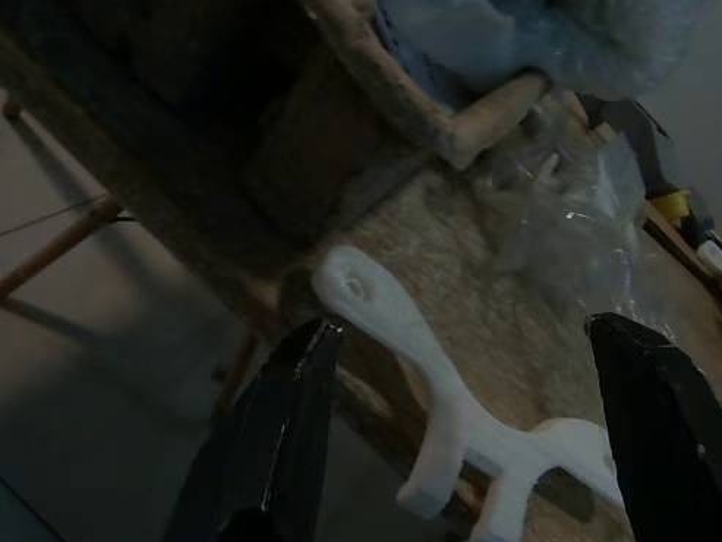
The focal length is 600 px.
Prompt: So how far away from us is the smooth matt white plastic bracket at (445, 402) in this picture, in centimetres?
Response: Roughly 15.3 centimetres.

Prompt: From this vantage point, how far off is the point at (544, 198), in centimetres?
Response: Roughly 23.7 centimetres.

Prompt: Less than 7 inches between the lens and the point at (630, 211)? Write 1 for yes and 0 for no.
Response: 0

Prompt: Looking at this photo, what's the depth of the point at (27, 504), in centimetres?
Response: Roughly 79.3 centimetres.

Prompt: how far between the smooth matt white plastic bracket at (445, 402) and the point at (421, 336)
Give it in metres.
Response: Roughly 0.019 metres.

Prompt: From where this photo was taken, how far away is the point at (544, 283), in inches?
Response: Roughly 9.1 inches.

